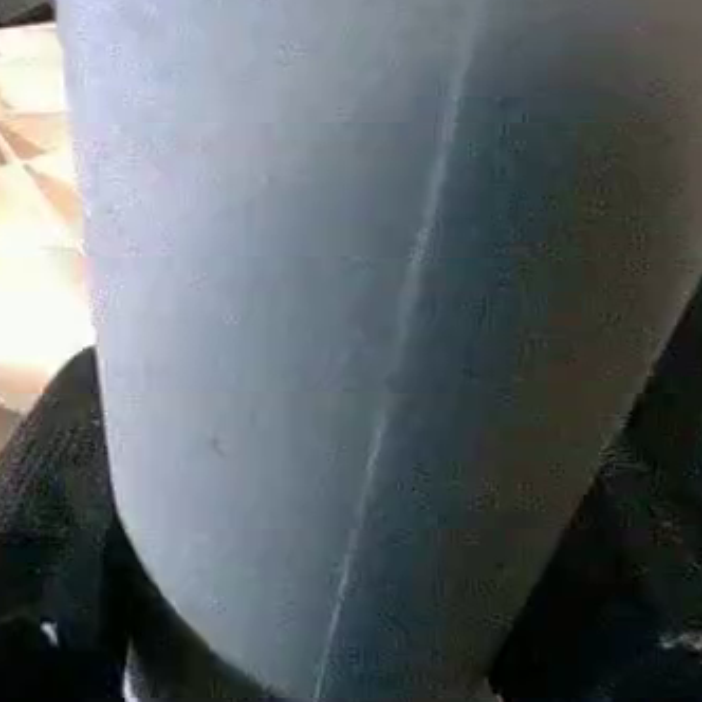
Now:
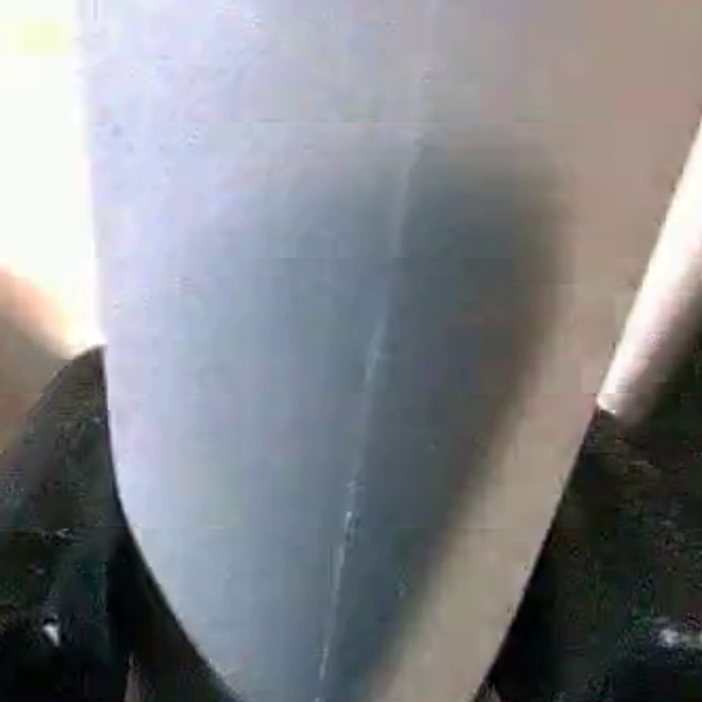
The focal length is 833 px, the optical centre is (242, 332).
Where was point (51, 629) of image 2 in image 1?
on the gripper
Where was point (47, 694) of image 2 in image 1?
on the gripper
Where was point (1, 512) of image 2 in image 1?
on the gripper
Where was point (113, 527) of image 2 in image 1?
on the gripper
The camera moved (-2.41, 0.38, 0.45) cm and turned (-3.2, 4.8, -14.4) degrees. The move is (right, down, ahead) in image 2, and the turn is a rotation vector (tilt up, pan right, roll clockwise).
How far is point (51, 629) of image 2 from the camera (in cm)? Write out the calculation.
Same point in image 1: it moves with the camera, so can't triangulate
Depth by eye: about 6.1 cm
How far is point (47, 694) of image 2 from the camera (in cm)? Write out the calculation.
Same point in image 1: it moves with the camera, so can't triangulate
Depth by eye: about 6.3 cm
